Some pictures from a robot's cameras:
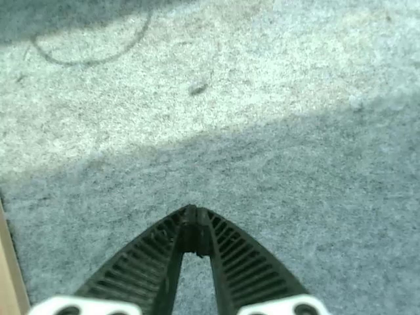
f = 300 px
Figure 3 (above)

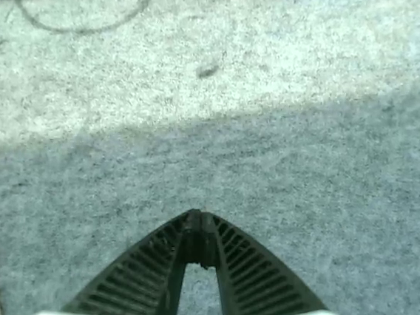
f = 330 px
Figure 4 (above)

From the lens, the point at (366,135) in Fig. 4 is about 17.8 centimetres away.
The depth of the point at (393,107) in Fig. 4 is 18.2 centimetres.
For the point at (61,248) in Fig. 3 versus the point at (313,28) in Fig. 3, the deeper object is the point at (313,28) in Fig. 3.
